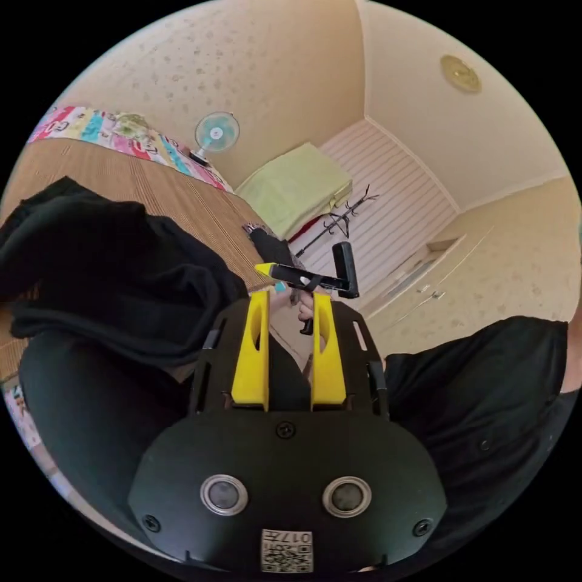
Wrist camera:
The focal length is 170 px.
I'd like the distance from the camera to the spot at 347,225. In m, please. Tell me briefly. From the viewpoint of this photo, the spot at 347,225 is 2.226 m away.
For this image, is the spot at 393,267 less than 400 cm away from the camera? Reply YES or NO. YES
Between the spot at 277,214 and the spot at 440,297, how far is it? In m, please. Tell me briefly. The 3D distance between the spot at 440,297 and the spot at 277,214 comes to 1.950 m.
